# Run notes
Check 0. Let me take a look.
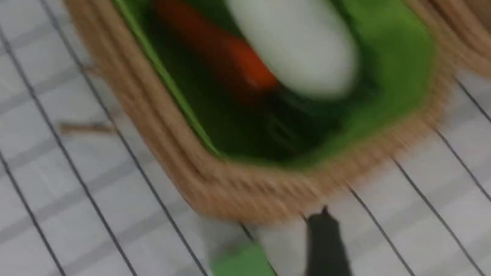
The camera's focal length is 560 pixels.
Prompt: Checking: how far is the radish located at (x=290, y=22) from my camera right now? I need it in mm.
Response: 359

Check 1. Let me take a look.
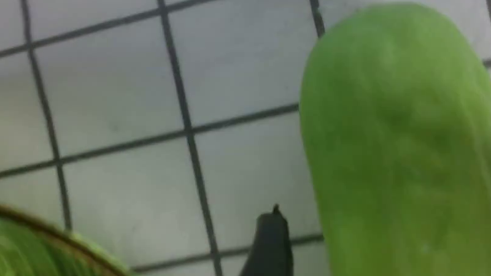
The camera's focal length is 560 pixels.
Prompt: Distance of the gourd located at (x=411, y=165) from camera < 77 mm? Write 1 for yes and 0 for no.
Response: 0

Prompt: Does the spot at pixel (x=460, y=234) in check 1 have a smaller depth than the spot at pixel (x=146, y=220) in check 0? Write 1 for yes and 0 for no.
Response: 1

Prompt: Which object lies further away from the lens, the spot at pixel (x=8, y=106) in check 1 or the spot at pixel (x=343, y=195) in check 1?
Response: spot at pixel (x=8, y=106) in check 1

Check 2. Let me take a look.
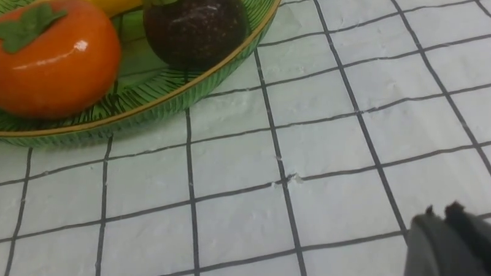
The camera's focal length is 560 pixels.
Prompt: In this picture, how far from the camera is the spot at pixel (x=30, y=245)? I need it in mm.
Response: 286

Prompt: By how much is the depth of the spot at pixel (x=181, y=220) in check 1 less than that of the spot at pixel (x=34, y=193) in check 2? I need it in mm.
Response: 114

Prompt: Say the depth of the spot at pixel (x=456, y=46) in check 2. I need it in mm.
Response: 332

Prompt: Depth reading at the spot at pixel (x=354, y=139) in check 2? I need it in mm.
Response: 296

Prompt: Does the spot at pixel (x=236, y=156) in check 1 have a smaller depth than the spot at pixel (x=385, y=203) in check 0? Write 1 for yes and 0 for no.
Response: 1

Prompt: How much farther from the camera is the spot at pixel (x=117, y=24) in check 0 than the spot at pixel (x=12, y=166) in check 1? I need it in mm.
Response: 95

